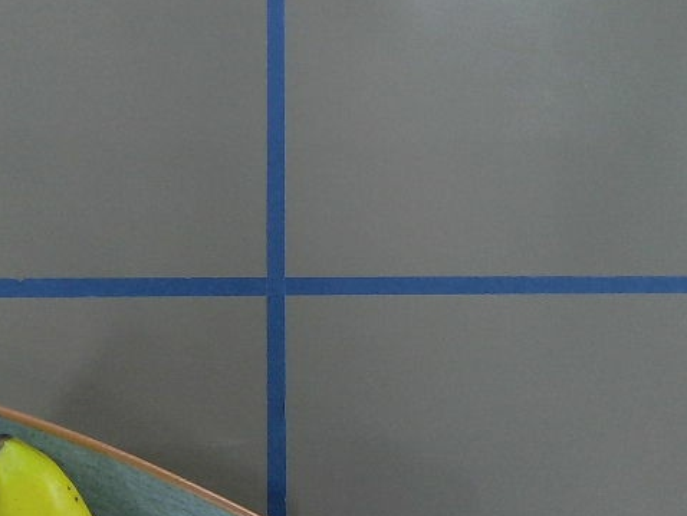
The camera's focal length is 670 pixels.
Question: Which of the spot at pixel (109, 391) or the spot at pixel (581, 144) is the shorter distance from the camera?
A) the spot at pixel (109, 391)
B) the spot at pixel (581, 144)
Answer: A

Question: Give me the depth of the spot at pixel (219, 97).
A) 14 cm
B) 62 cm
C) 38 cm
D) 23 cm
Answer: C

Question: What's the z-distance of the spot at pixel (86, 88) from the camera?
A) 37 cm
B) 78 cm
Answer: A

Question: Estimate the real-world distance between the spot at pixel (305, 424) and the spot at pixel (86, 88).
A) 22 cm
B) 55 cm
C) 35 cm
D) 88 cm
Answer: A

Question: For this image, determine the depth of the spot at pixel (305, 424).
A) 20 cm
B) 6 cm
C) 11 cm
D) 36 cm
Answer: D

